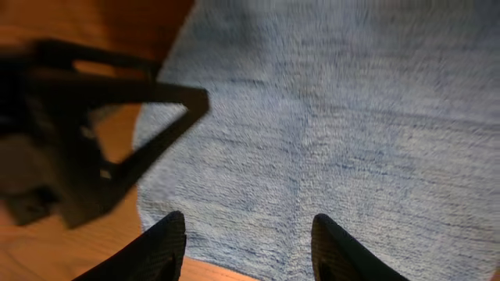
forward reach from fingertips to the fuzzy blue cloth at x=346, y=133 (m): 0.101
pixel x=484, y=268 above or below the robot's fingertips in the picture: below
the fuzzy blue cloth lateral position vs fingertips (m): 0.072 to the right
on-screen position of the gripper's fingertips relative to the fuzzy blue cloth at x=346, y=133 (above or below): below
